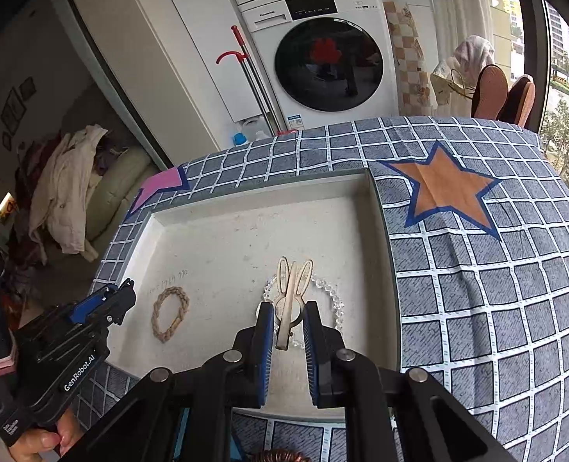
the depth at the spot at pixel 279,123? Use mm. about 1174 mm
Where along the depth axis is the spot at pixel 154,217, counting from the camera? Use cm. about 30.8 cm
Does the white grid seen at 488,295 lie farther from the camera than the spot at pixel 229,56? no
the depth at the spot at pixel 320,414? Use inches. about 5.0 in
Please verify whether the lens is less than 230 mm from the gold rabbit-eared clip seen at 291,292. yes
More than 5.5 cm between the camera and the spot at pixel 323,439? yes
